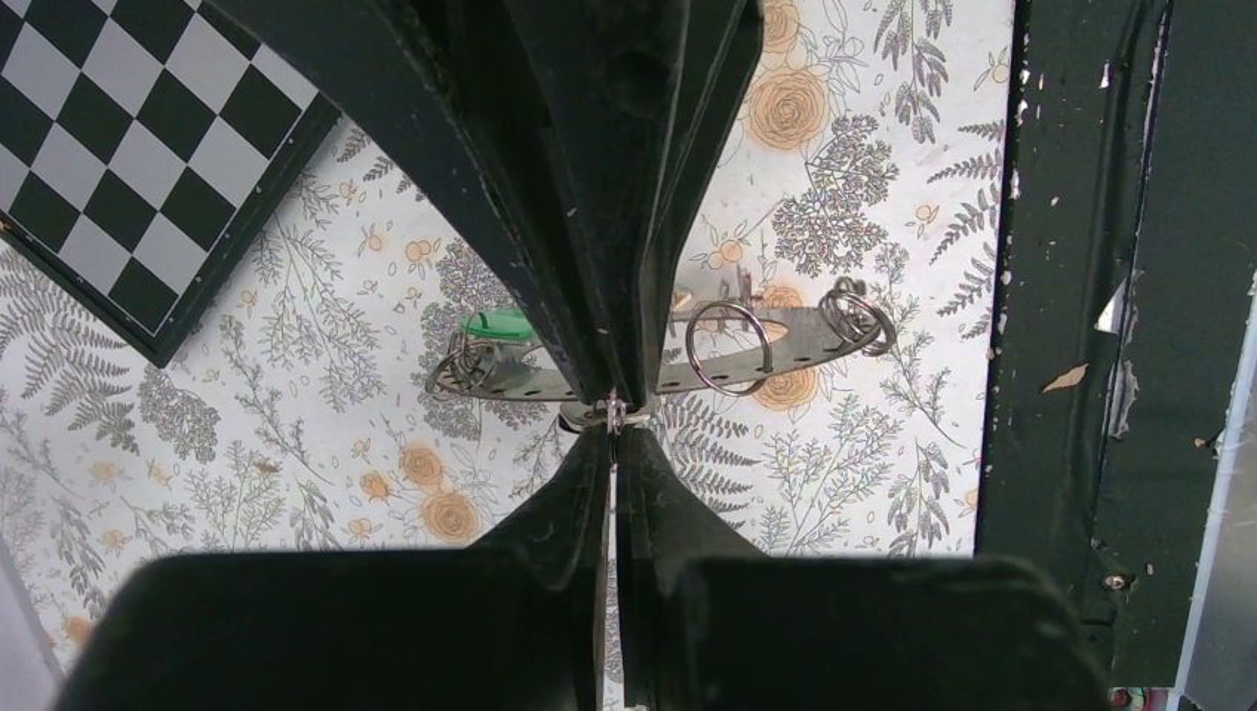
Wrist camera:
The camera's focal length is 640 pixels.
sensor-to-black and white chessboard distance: 35.4cm
